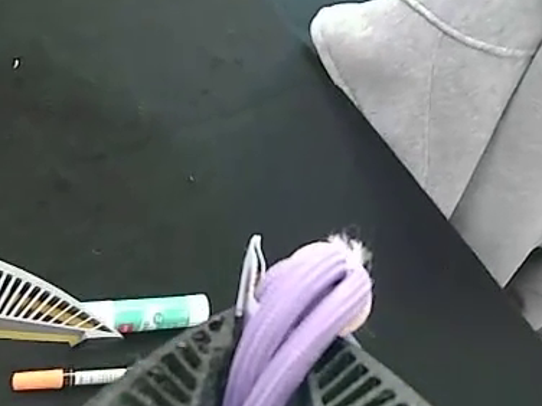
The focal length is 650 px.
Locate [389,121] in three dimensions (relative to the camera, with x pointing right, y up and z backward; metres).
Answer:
(0.103, 0.071, -0.565)

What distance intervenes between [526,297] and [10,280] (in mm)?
745

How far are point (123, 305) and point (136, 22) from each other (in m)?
0.249

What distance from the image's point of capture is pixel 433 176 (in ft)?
1.836

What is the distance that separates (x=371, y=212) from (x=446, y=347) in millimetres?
120

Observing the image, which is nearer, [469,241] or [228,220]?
[228,220]

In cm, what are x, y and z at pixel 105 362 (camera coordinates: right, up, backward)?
(-9.7, -9.4, -38.9)

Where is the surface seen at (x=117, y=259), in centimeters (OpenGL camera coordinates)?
(-9.8, -3.7, -42.5)

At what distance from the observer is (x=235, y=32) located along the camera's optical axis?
0.575 m

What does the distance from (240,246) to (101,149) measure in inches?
4.66

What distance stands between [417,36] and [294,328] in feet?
1.504

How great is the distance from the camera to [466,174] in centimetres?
55.6

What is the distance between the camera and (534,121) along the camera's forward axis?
0.535 m

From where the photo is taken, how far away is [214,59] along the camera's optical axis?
1.799 ft

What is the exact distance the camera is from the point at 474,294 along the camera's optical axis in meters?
0.515

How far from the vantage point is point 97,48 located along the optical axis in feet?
1.674

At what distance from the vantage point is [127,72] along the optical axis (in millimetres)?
508

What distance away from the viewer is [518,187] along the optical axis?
1.855 ft

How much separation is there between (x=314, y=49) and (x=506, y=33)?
6.76 inches
